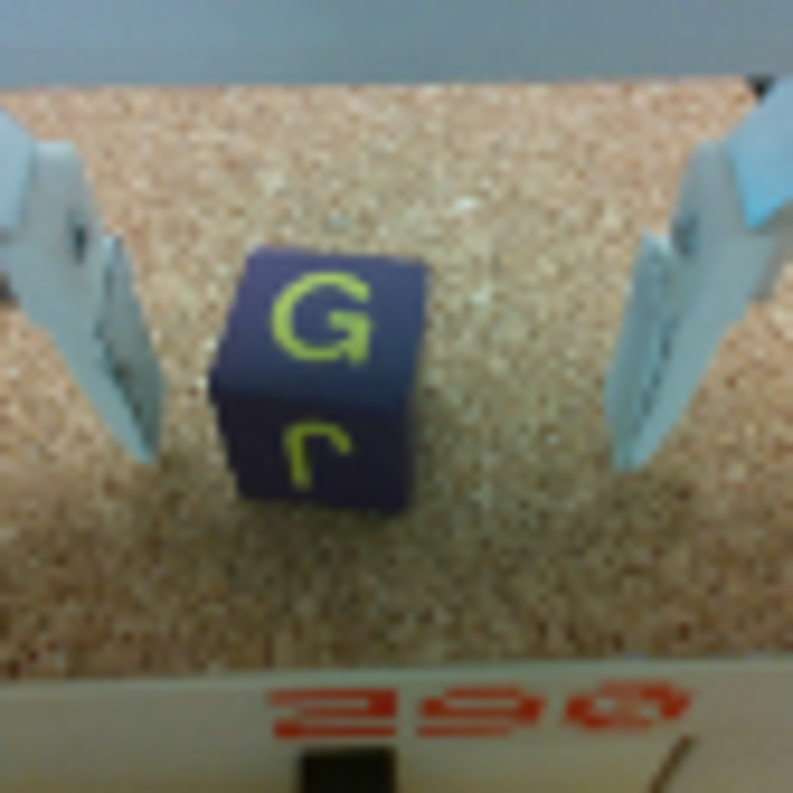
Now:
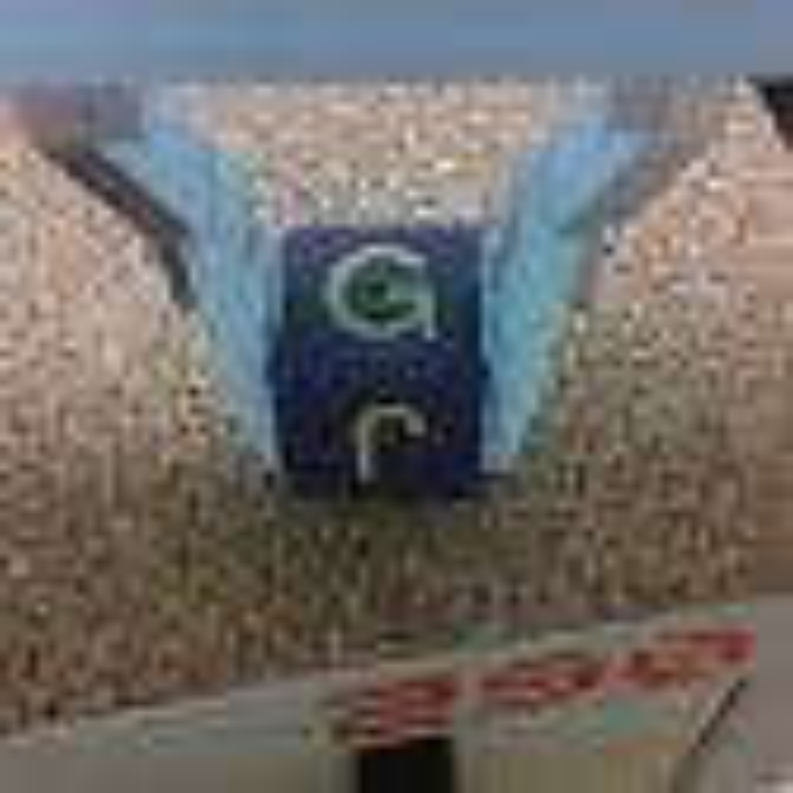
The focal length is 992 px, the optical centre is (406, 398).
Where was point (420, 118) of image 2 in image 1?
[451, 155]
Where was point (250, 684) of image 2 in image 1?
[197, 672]
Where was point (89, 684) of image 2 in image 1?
[51, 650]
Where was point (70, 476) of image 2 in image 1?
[68, 455]
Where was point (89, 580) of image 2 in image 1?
[67, 555]
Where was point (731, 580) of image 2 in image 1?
[671, 639]
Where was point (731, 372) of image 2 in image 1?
[706, 437]
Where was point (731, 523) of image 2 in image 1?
[679, 583]
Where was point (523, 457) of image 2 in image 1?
[490, 491]
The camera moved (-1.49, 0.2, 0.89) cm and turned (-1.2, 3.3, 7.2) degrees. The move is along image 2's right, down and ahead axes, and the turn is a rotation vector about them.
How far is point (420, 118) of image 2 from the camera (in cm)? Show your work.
In image 1: (451, 155)
Lens distortion: small
With the camera's turn undone = (451, 155) rotated by (1.2, -3.3, -7.2) degrees = (362, 133)
Parallax in x = 362 - 420 = -58 px
Pixels from centre = 362 - 406 = -44 px
Depth = (focal length * move right - pixels from centre * move ahead) / parallax = (992 * (-1.49) - (-44) * 0.89) / (-58) = (-1478.08 - (-39.16)) / (-58) = -1438.92 / (-58) = 24.8 cm
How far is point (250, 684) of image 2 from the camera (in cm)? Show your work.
In image 1: (197, 672)
Lens distortion: small
With the camera's turn undone = (197, 672) rotated by (1.2, -3.3, -7.2) degrees = (173, 681)
Parallax in x = 173 - 250 = -77 px
Pixels from centre = 173 - 406 = -233 px
Depth = (focal length * move right - pixels from centre * move ahead) / parallax = (992 * (-1.49) - (-233) * 0.89) / (-77) = (-1478.08 - (-207.37)) / (-77) = -1270.71 / (-77) = 16.5 cm
